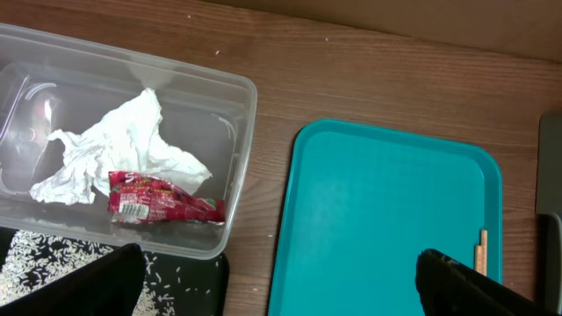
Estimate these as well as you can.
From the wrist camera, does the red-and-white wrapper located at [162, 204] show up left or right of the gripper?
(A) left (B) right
A
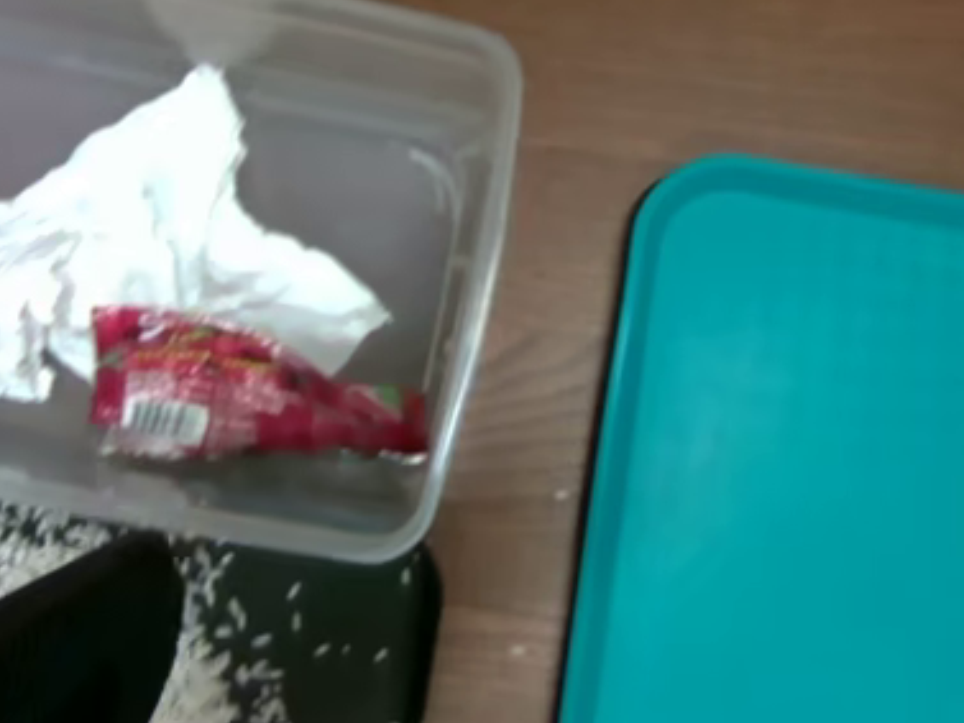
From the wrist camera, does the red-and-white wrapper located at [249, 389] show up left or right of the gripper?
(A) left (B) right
A
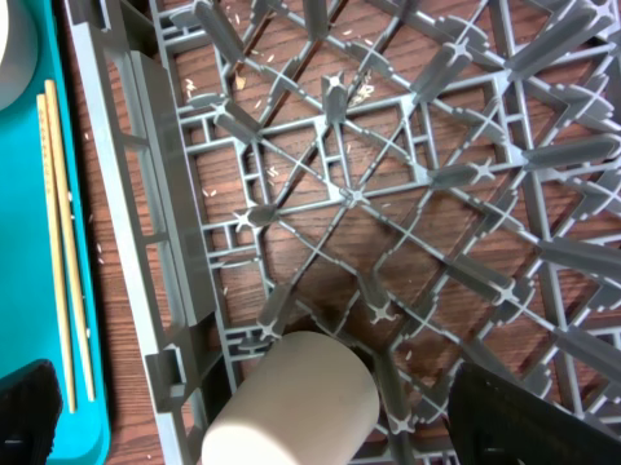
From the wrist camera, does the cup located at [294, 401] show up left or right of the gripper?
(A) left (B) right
B
